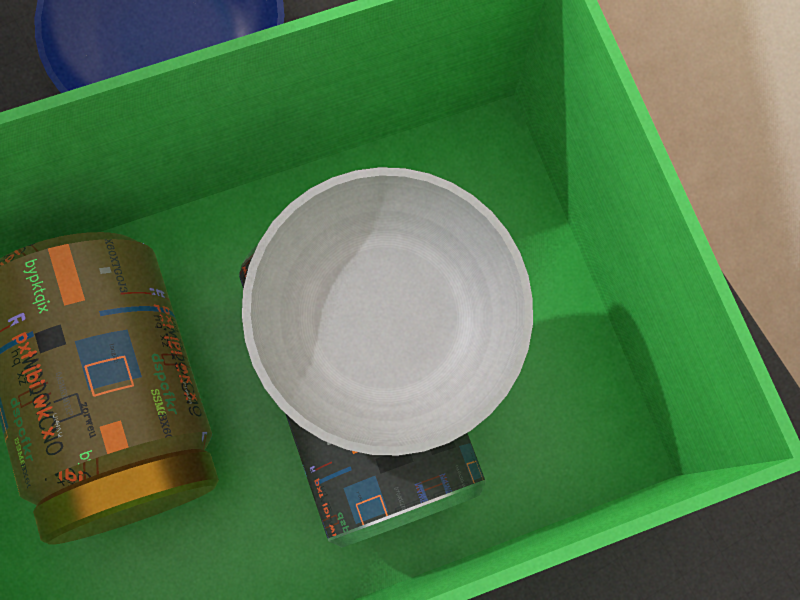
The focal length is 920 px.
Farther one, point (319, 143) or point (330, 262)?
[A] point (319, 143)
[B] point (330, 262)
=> [A] point (319, 143)
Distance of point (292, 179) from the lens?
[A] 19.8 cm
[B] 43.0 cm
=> [B] 43.0 cm
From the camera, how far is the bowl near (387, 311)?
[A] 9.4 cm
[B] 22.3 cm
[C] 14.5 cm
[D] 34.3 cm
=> [D] 34.3 cm
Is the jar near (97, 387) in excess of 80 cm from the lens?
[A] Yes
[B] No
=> [B] No
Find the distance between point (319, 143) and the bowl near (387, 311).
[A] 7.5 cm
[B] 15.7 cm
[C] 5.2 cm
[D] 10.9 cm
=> [D] 10.9 cm
